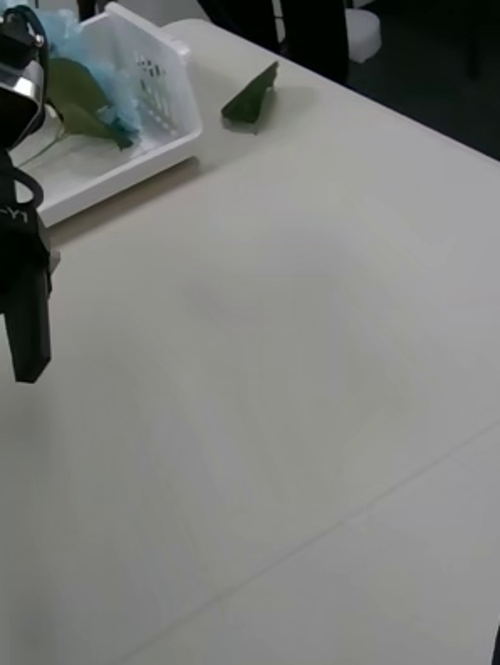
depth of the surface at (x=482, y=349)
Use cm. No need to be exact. 47 centimetres.
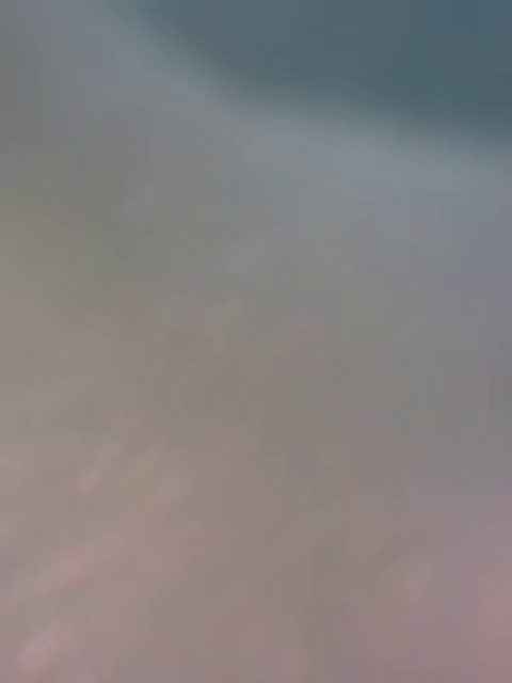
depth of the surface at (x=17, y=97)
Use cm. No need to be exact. 9 centimetres.
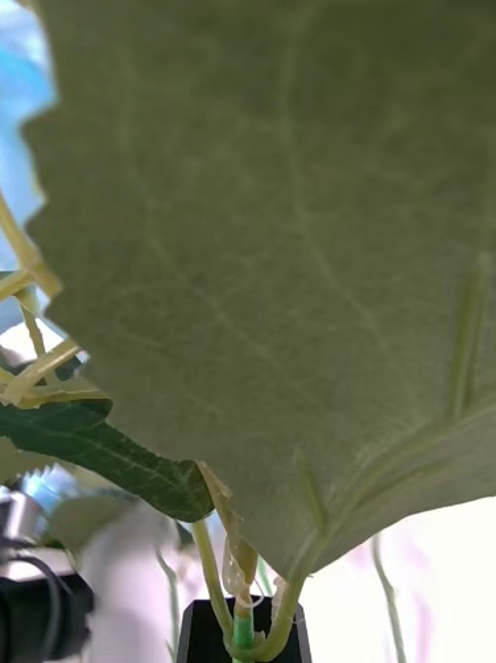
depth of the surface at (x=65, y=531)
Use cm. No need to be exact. 49 centimetres.
